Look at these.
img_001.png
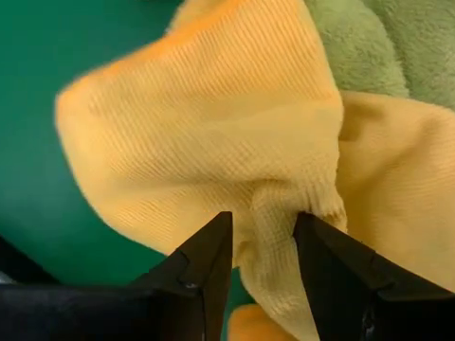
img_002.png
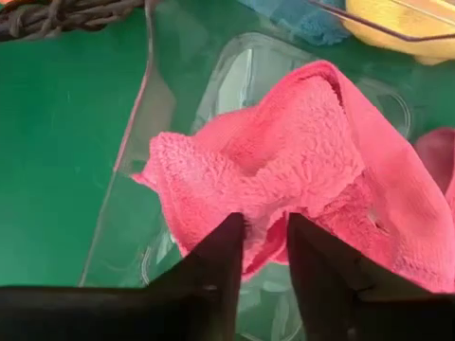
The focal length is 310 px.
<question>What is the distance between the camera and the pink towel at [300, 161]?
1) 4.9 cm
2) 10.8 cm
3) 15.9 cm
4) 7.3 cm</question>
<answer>2</answer>
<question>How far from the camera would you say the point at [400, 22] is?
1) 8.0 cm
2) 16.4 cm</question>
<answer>2</answer>
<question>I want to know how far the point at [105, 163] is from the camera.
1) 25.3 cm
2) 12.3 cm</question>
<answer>1</answer>
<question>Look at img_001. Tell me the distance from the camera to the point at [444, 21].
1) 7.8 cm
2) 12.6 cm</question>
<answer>2</answer>
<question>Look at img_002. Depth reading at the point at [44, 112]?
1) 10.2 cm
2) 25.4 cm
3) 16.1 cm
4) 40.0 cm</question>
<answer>2</answer>
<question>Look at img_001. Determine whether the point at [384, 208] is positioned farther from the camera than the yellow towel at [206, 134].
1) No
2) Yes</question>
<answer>2</answer>
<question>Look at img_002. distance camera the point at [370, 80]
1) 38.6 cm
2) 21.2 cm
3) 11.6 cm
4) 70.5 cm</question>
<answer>2</answer>
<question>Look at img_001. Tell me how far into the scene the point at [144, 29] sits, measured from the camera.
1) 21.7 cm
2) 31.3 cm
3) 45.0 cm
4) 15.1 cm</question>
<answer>4</answer>
